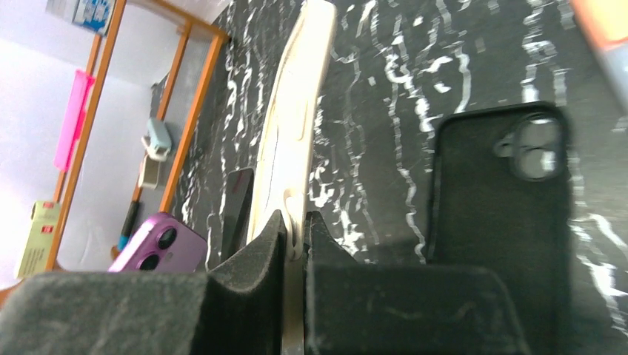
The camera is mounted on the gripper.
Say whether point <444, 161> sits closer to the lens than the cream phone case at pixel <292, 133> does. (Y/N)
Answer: N.
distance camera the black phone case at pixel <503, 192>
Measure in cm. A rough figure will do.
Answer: It's about 19cm away.
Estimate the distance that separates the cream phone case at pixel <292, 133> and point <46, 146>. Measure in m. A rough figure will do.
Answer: Estimated: 0.76m.
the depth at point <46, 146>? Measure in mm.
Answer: Roughly 654mm from the viewpoint.
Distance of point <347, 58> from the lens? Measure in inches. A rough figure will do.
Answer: Its depth is about 12in.
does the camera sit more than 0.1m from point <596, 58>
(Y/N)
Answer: Y.
